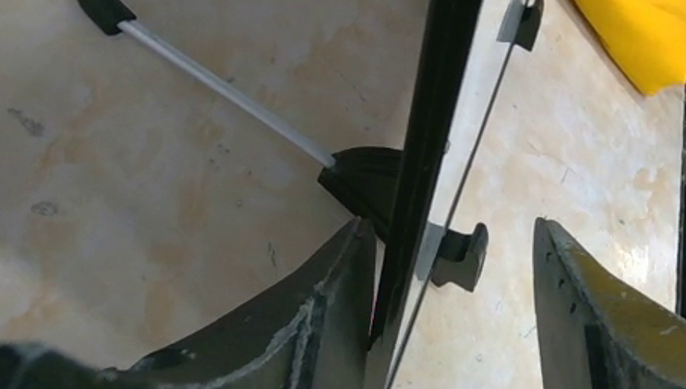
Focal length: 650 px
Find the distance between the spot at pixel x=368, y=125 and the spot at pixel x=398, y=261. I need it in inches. 7in.
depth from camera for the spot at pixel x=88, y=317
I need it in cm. 19cm.
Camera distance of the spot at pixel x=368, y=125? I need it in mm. 272mm.
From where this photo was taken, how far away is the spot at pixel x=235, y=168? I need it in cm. 23cm.
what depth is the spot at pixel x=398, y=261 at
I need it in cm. 11cm.
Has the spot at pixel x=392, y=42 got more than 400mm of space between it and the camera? No.
